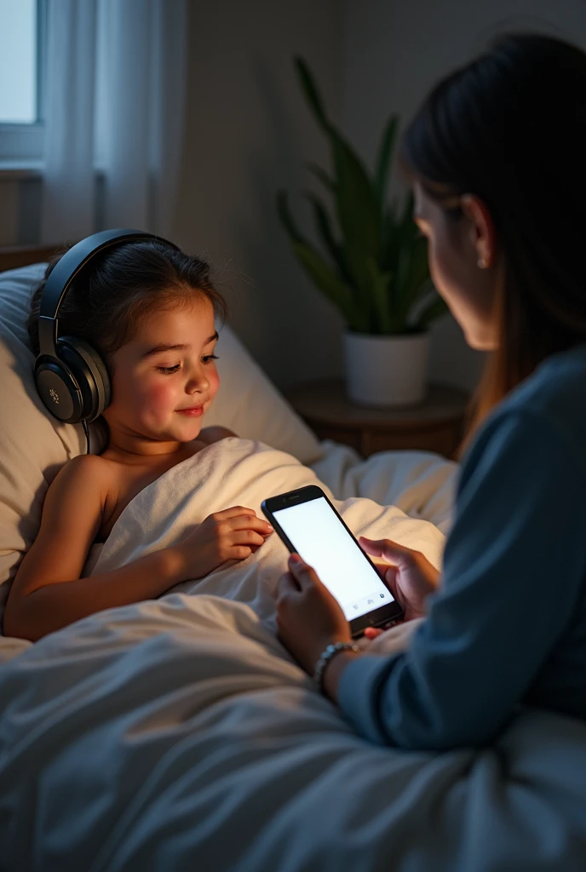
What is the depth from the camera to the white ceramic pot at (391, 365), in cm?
233.8
